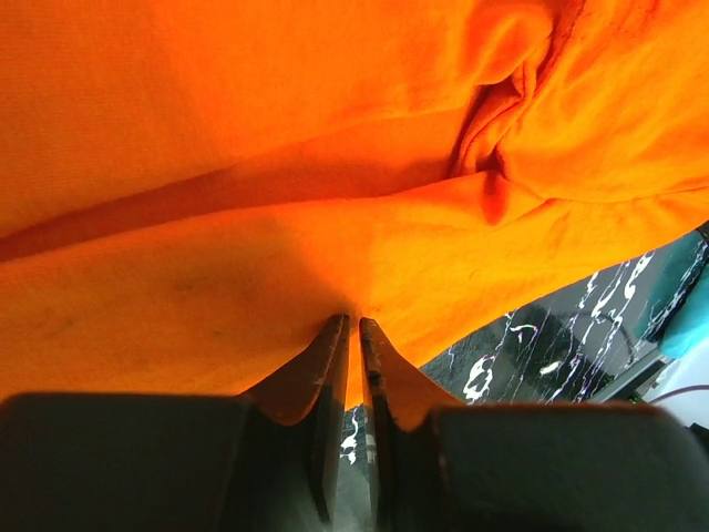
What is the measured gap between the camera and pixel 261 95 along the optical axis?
0.097m

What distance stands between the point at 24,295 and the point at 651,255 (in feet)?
1.223

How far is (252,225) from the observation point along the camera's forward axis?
110 mm

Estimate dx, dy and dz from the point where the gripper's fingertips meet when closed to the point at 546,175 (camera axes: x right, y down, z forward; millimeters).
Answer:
(71, -53, 6)

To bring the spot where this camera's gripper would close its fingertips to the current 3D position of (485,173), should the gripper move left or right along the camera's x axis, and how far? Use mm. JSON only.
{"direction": "right", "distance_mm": 46}

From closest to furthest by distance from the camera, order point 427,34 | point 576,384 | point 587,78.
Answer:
1. point 427,34
2. point 587,78
3. point 576,384

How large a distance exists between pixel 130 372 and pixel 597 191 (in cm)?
17.6

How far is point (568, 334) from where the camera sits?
0.307 metres

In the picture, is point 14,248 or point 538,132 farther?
point 538,132

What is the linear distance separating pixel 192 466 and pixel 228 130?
8.1 cm

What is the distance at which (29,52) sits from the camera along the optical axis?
72 mm

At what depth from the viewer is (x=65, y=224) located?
9.0 centimetres

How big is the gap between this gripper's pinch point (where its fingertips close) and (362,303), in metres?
0.009

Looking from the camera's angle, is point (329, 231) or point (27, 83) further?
point (329, 231)

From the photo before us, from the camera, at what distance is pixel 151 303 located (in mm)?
107

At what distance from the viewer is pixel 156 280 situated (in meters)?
0.105

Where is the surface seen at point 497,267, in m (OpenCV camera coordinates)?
(0.059, -0.001, 0.181)

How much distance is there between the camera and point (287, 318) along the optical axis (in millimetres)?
133

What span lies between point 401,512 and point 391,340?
99mm

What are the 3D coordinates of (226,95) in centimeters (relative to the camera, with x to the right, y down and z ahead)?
(-2.8, -3.8, 9.3)

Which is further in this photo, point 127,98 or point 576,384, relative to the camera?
point 576,384

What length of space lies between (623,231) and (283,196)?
6.57 inches

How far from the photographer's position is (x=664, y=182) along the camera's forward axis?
0.188 meters

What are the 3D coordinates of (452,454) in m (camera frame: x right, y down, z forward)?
(0.009, 0.017, 0.039)

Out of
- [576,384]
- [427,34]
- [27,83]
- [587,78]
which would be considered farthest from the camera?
[576,384]

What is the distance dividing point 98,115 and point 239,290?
0.177 ft

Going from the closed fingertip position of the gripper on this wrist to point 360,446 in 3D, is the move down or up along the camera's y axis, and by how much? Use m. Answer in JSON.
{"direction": "down", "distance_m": 0.068}
